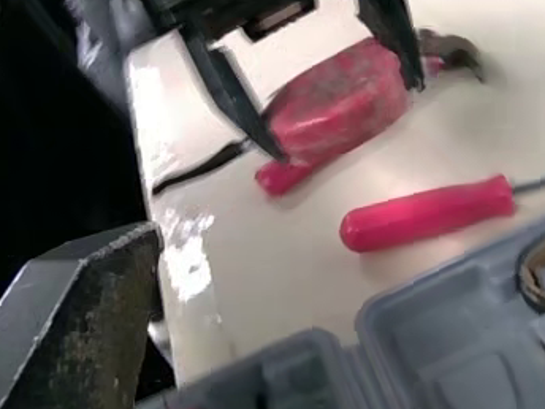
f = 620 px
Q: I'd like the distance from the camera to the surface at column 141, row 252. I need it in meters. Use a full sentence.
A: In this image, the depth of the surface at column 141, row 252 is roughly 0.093 m.
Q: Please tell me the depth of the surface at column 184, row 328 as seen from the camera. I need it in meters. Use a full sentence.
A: From where the picture was taken, the surface at column 184, row 328 is about 0.330 m away.
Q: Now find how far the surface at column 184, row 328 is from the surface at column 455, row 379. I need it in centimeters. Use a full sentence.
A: The distance from the surface at column 455, row 379 to the surface at column 184, row 328 is 15.2 cm.
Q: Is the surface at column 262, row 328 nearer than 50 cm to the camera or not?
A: yes
